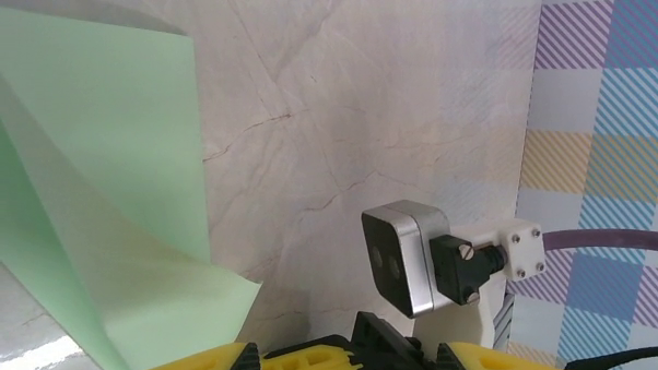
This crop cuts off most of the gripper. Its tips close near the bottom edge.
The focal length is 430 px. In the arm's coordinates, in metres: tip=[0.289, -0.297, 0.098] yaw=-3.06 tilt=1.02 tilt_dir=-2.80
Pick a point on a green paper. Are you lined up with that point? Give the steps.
Green paper: pixel (105, 236)
Spot straight below the gripper: (129, 283)
Gap right in the picture ≈ -0.006 m
Gap up in the picture ≈ 0.018 m
Picture right, in the arm's axes = (cos(yaw), sin(yaw)) = (cos(-3.06), sin(-3.06)) = (-0.997, -0.082)
Picture up, in the arm's axes = (-sin(yaw), cos(yaw)) = (0.082, -0.997)
Move = gap right · picture right + gap up · picture up = -0.006 · (-0.997, -0.082) + 0.018 · (0.082, -0.997) = (0.007, -0.017) m
Target = tip + move = (0.289, -0.297) + (0.007, -0.017) = (0.296, -0.314) m
Length of the move = √(0.007² + (-0.017)²) = 0.018 m
Lined up (within 0.02 m)? 0.018 < 0.02, so yes
